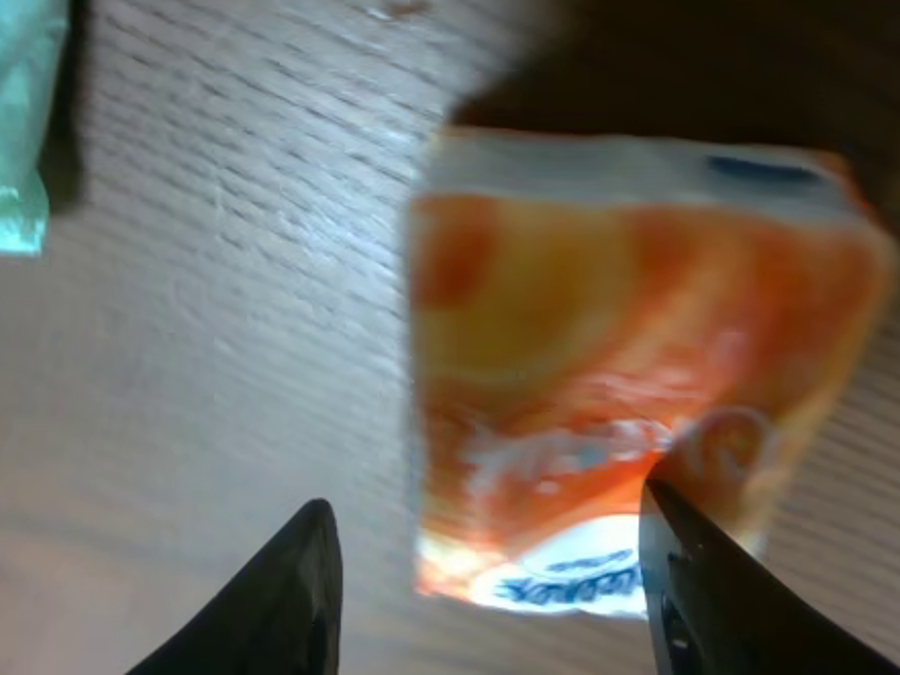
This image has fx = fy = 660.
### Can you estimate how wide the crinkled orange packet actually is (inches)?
2.1

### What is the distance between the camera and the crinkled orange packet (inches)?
2.9

